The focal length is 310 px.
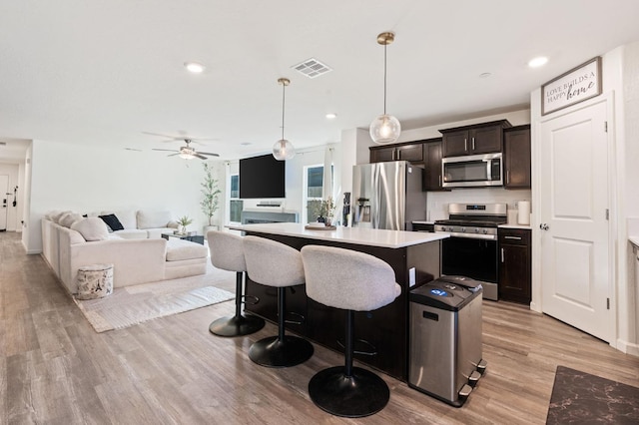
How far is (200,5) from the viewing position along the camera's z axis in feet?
6.89

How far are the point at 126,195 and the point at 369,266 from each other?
8014mm

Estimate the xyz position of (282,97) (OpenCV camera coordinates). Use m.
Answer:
(-0.47, -1.45, 3.86)

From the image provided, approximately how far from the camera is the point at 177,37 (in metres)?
2.50

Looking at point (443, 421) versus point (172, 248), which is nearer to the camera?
point (443, 421)

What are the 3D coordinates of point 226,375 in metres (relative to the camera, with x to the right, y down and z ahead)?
(-0.65, 1.13, 2.13)

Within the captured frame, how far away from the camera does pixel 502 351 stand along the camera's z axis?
2.54m

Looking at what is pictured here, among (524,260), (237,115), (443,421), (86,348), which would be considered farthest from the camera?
(237,115)

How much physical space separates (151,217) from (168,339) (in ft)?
19.1

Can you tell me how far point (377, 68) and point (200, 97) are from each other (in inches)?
88.8

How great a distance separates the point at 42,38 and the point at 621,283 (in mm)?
5243

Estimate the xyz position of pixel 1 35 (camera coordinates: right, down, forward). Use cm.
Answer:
(-255, -142, 246)

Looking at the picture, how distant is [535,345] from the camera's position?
2652 mm

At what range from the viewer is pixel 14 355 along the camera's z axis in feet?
7.73

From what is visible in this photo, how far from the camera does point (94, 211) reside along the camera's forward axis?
7.26 meters

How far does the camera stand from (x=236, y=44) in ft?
8.55

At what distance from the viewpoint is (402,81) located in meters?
3.32

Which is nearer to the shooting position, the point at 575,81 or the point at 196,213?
the point at 575,81

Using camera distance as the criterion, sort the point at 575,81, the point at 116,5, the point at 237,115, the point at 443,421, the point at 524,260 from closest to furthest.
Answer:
the point at 443,421
the point at 116,5
the point at 575,81
the point at 524,260
the point at 237,115

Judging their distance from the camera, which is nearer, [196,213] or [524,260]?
[524,260]

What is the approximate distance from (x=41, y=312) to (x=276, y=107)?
3.58 m

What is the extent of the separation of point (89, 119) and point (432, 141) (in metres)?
5.40

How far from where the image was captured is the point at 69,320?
120 inches
